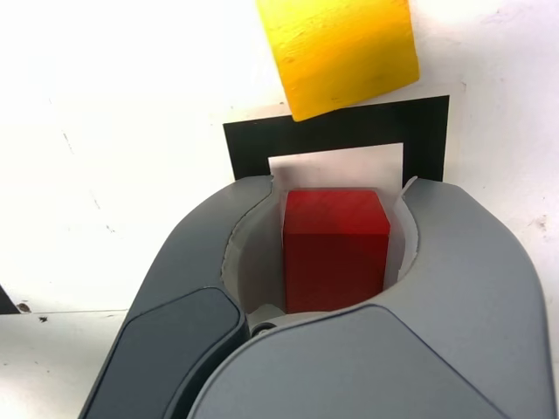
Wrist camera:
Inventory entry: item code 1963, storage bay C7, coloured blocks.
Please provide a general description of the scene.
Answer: A grey gripper is positioned over a white, slightly marked surface, with a red block between its jaws. Beyond the block lie a white patch and a black rectangular area, and a yellow block-like object is visible near the top of the view.
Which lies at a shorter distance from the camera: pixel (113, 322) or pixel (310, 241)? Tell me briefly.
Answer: Closer: pixel (310, 241)
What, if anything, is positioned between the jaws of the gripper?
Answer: A red block is positioned between the gripper's jaws.
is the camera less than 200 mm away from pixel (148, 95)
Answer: Yes.
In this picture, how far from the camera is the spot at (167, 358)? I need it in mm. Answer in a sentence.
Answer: I'd estimate 64 mm.
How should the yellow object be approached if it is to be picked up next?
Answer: The gripper should be free of any other item, aligned with two opposite sides of the yellow object, and closed gently.
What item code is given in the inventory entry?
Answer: Item code 1963.
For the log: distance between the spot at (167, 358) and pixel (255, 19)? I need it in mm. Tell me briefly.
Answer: Looks like 125 mm.
